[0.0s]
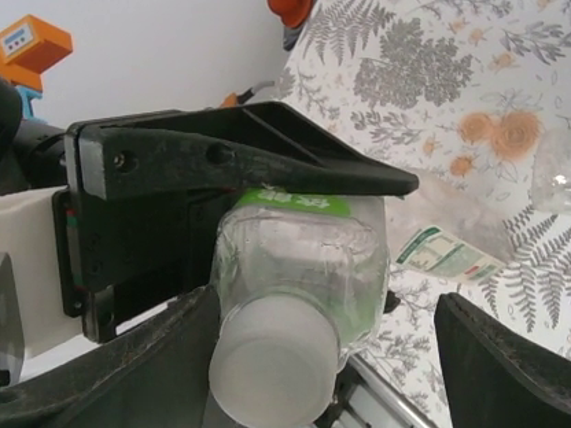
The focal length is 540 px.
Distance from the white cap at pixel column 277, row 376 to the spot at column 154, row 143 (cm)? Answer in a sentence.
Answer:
A straight line from the spot at column 154, row 143 to the white cap at pixel column 277, row 376 would be 9.1 cm long.
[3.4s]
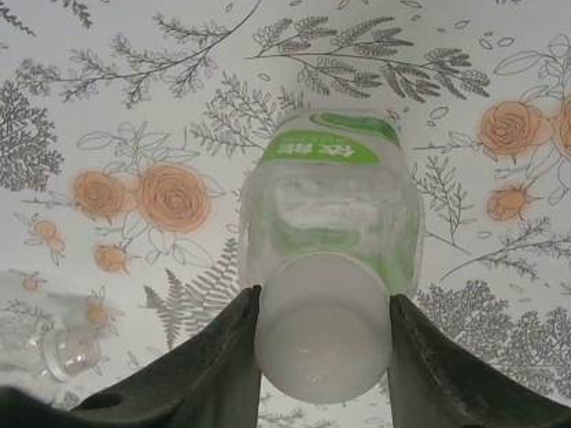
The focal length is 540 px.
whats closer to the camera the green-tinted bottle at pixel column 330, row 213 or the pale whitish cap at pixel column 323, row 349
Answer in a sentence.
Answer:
Between the green-tinted bottle at pixel column 330, row 213 and the pale whitish cap at pixel column 323, row 349, the one closer to the camera is the pale whitish cap.
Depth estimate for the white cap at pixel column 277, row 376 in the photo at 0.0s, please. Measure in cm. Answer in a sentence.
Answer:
By my estimate, the white cap at pixel column 277, row 376 in the photo at 0.0s is 13.2 cm from the camera.
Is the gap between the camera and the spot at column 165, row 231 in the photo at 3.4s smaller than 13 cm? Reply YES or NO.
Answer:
NO.
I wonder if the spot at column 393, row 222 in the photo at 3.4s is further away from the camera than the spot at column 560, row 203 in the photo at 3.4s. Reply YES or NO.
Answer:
NO.
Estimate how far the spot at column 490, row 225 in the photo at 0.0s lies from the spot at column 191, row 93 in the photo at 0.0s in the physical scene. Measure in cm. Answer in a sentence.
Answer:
distance from the spot at column 191, row 93 in the photo at 0.0s to the spot at column 490, row 225 in the photo at 0.0s is roughly 46.7 cm
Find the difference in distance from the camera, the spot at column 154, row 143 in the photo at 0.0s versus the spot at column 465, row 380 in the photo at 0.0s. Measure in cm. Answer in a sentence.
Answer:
How much farther the spot at column 154, row 143 in the photo at 0.0s is than the spot at column 465, row 380 in the photo at 0.0s from the camera: 7.3 cm.
